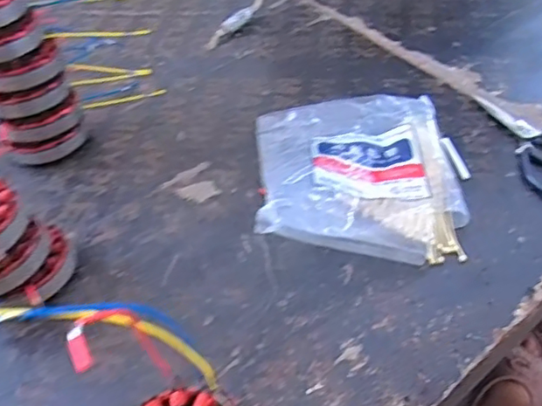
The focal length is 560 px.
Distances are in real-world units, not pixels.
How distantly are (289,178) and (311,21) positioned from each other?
1.257 ft

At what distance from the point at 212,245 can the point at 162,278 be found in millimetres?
55

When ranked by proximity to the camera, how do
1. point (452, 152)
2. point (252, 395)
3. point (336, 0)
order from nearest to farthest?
point (252, 395) → point (452, 152) → point (336, 0)

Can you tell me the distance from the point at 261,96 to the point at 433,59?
0.233 meters

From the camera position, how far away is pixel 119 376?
0.483 metres

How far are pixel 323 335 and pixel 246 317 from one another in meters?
0.069

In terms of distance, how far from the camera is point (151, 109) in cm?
71.7

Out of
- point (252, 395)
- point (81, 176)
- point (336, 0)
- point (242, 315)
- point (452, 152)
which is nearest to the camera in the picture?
point (252, 395)

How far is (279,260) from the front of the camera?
53.7 cm

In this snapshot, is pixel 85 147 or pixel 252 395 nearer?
pixel 252 395

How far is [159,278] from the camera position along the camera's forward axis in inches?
21.24

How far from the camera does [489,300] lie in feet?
1.531

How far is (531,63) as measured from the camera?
69.9 centimetres

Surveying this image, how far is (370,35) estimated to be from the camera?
0.771 meters

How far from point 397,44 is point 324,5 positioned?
0.504 ft

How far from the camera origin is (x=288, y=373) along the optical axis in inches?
17.99

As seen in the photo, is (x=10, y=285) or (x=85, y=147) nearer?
(x=10, y=285)

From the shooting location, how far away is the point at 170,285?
0.534 meters

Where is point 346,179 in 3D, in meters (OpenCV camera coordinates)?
(0.075, -0.023, 0.546)

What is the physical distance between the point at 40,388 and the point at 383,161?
1.186 ft

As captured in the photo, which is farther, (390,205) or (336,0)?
(336,0)

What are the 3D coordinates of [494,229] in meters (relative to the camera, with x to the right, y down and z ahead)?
(0.217, 0.026, 0.519)

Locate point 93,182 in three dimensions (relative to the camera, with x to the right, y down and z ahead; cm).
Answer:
(-18.5, -2.4, 64.6)
